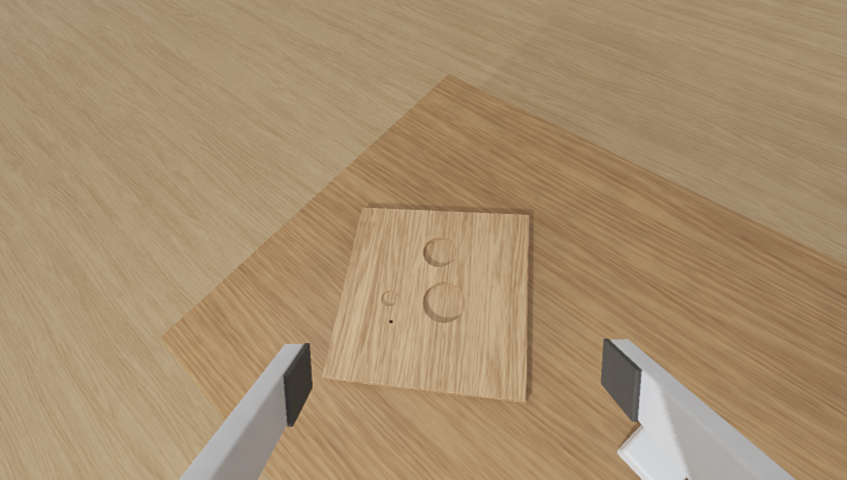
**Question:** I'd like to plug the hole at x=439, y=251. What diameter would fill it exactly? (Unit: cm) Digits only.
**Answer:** 4

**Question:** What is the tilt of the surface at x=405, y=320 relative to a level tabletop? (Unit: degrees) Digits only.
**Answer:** 0

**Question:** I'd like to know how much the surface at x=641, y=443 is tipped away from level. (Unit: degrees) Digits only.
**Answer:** 1

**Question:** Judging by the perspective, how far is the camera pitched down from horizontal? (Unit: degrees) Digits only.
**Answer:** 60

